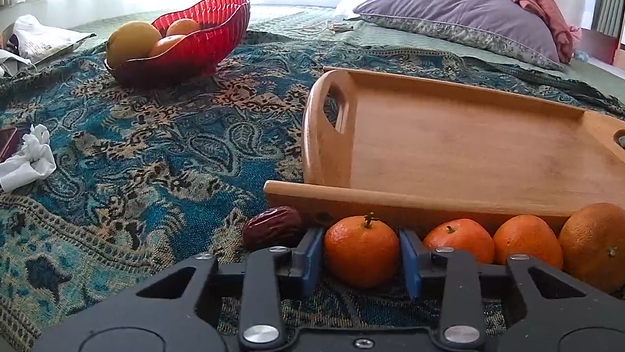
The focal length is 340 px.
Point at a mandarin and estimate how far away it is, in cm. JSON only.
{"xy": [362, 251], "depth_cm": 12.9}
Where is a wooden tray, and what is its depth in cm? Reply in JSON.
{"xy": [480, 147], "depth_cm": 28.2}
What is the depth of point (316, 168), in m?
0.186
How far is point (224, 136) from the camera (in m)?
0.261
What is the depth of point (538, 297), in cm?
6.9
